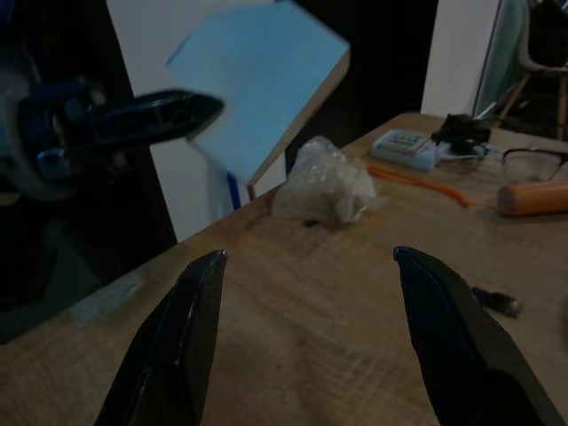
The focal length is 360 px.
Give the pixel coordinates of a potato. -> I don't see a potato.
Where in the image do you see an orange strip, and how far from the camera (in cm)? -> column 421, row 184, 44.3 centimeters
